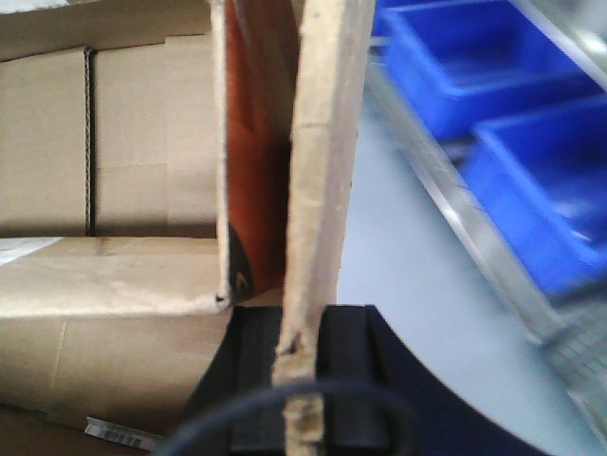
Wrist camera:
<question>If you measured from the camera, would the spot at column 375, row 439 or the spot at column 176, row 201 be closer?</question>
<answer>the spot at column 375, row 439</answer>
<question>What distance is there between the spot at column 393, row 353 and the spot at column 176, row 201? A rough figure will do.</question>
<answer>~23 cm</answer>
<question>Please tell me the depth of the spot at column 393, row 353 as seen from the camera. A rough figure will do.</question>
<answer>~9 cm</answer>
<question>need distance the spot at column 179, row 266 to the spot at column 375, row 439
A rough figure will do.</question>
<answer>~10 cm</answer>
<question>What distance separates the spot at column 173, row 192 from the camera? A rough figure will do.</question>
<answer>~30 cm</answer>
